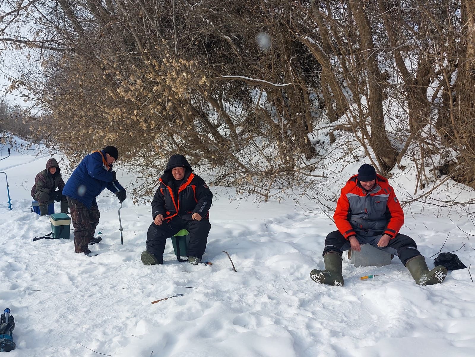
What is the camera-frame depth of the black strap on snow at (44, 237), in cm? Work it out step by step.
Edges: (32, 239), (52, 236)
Physical size across the view: about 29.7 cm
Size in pixels = sqrt((52 - 32)^2 + (239 - 236)^2) = 20 px
Focal length: about 390 px
Depth = focal length * physical size / size in pixels = 390 * 29.7 / 20 = 579.1 cm
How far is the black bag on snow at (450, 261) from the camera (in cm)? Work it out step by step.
Edges: (436, 257), (466, 267)
Physical size across the view: about 30.8 cm
Size in pixels = sqrt((466 - 436)^2 + (267 - 257)^2) = 32 px
Depth = focal length * physical size / size in pixels = 390 * 30.8 / 32 = 375.4 cm
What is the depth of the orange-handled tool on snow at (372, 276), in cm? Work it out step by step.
Edges: (359, 278), (385, 274)
Physical size across the view: about 24.5 cm
Size in pixels = sqrt((385 - 359)^2 + (278 - 274)^2) = 26 px
Depth = focal length * physical size / size in pixels = 390 * 24.5 / 26 = 367.5 cm
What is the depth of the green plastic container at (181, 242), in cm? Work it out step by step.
Edges: (182, 229), (186, 259)
Physical size across the view: about 36.0 cm
Size in pixels = sqrt((186 - 182)^2 + (259 - 229)^2) = 30 px
Depth = focal length * physical size / size in pixels = 390 * 36.0 / 30 = 468.0 cm
